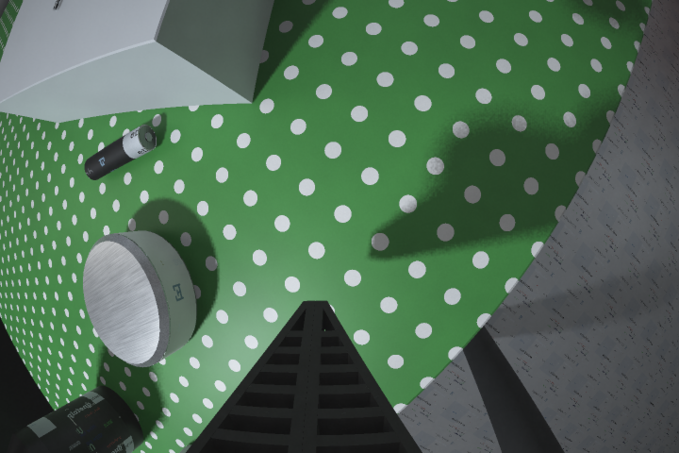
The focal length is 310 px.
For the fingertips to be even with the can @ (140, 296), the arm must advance 0.02 m.
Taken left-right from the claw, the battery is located 0.13 m left.
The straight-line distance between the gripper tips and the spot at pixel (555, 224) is 0.13 m.
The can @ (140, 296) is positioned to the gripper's left.
